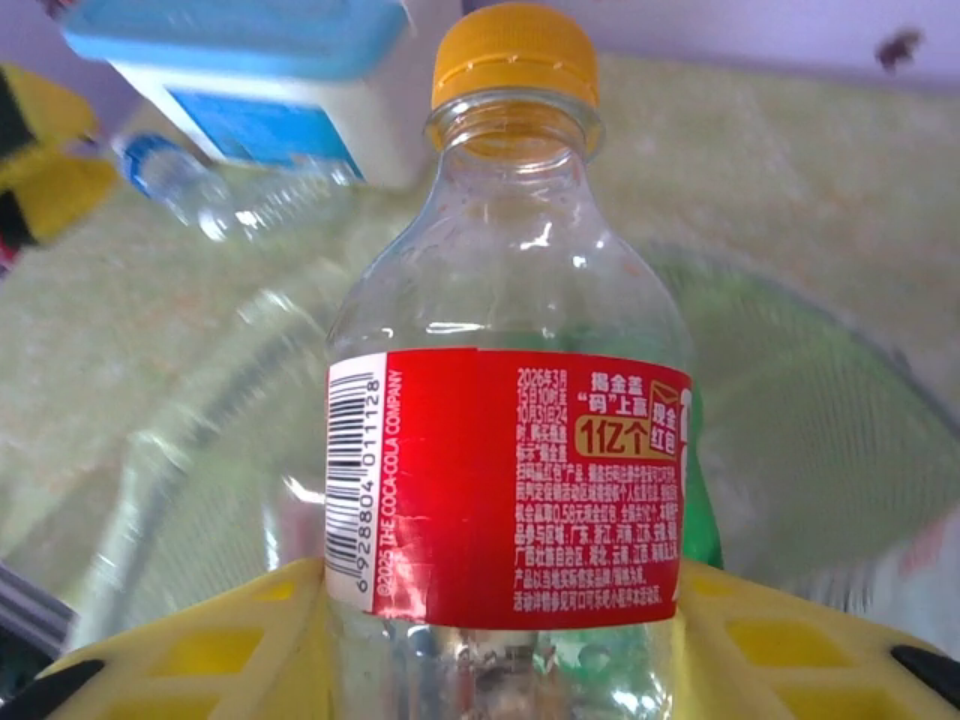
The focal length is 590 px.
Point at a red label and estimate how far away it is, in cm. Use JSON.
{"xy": [504, 483], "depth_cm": 6.6}
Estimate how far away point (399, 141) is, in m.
0.54
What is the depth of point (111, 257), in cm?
64.4
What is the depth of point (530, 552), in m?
0.06
